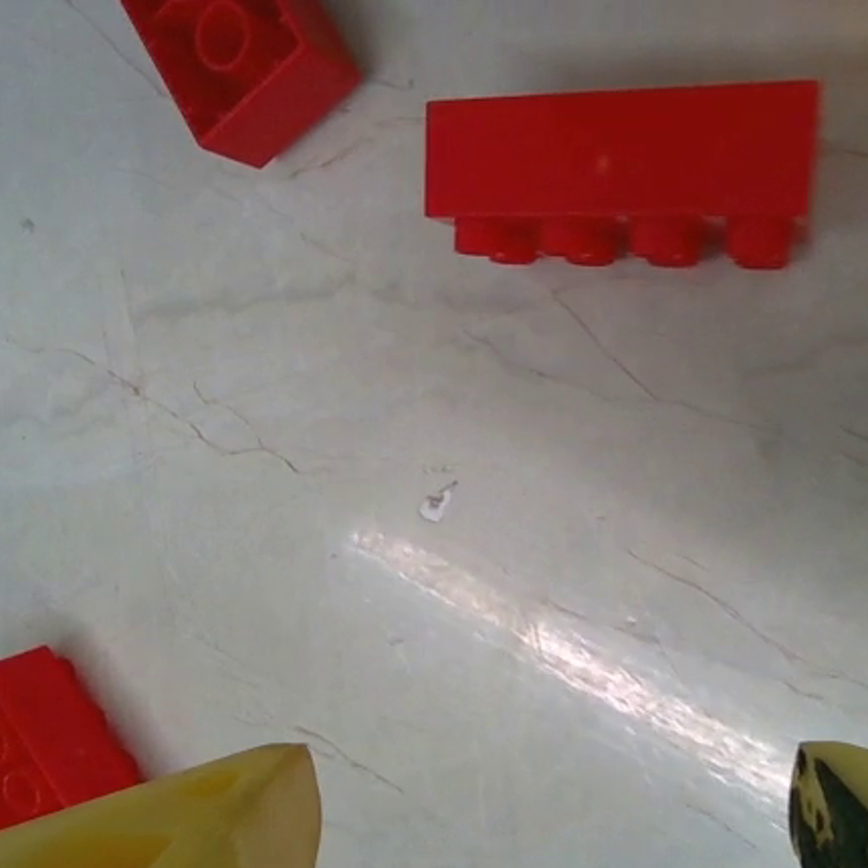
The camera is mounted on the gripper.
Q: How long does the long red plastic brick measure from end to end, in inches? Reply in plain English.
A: Looks like 2.5 inches.
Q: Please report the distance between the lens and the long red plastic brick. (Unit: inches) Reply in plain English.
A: Looks like 4.9 inches.
